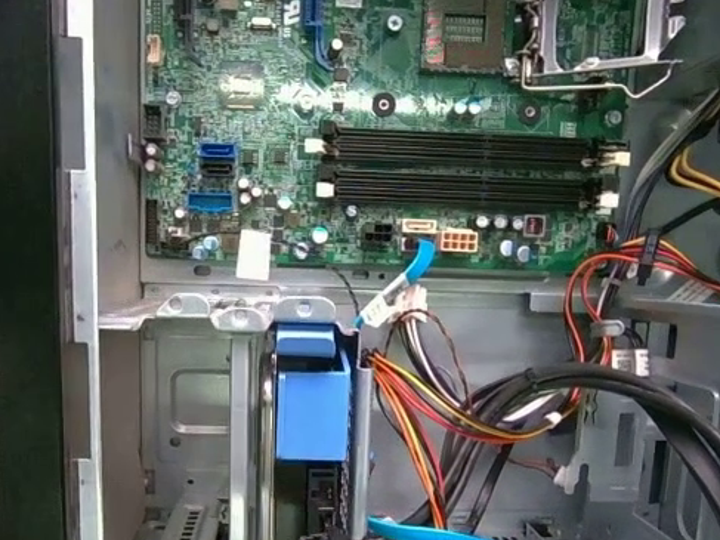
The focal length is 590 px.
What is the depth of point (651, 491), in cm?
33.1
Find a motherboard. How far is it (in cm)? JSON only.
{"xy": [354, 125], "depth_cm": 29.3}
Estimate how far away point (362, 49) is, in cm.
28.9
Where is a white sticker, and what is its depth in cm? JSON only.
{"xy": [252, 265], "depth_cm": 24.9}
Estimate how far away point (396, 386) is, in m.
0.264
